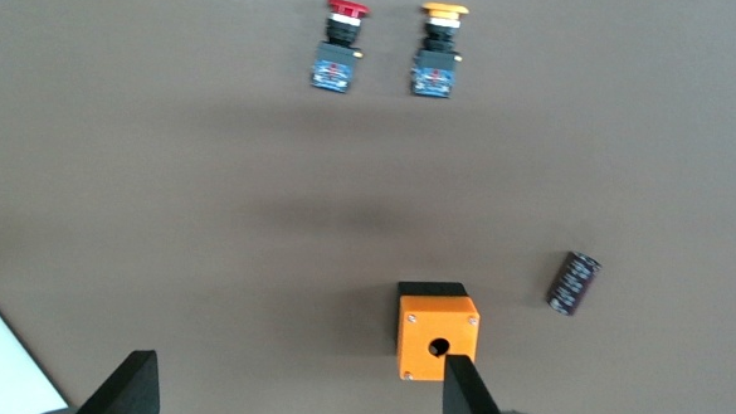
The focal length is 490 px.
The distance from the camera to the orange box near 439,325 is 0.47 meters.
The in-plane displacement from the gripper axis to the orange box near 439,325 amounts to 0.11 meters right and 0.11 meters down.
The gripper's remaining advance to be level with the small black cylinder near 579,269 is 0.33 meters.
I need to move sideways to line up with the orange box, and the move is 0.11 meters right.
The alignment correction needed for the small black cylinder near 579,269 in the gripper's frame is 0.26 meters right and 0.06 meters down.
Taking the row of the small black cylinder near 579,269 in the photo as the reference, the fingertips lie below it.
